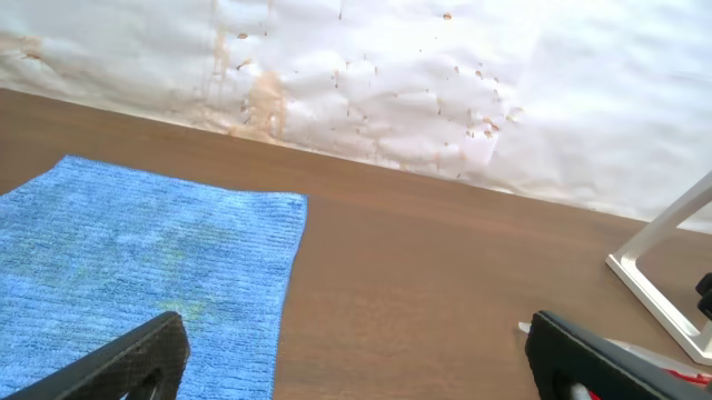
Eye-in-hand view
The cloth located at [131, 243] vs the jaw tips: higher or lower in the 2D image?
higher

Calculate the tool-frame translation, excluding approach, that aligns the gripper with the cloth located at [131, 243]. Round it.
left by 9 inches, then down by 4 inches

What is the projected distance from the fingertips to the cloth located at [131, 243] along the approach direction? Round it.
8 inches

